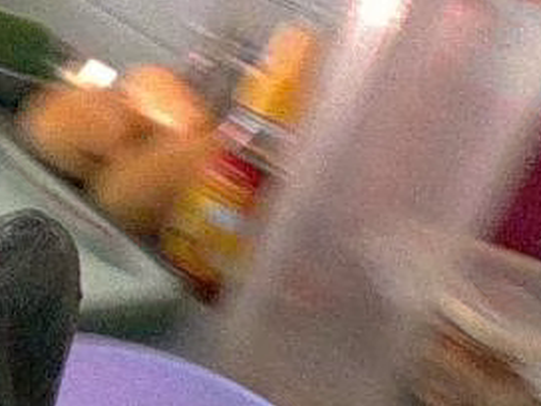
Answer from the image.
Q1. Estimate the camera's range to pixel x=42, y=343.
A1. 83 mm

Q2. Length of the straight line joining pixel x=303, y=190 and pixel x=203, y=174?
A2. 87 mm

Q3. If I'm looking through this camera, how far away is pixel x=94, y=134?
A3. 472 mm

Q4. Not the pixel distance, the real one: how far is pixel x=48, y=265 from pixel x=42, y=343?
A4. 9 mm

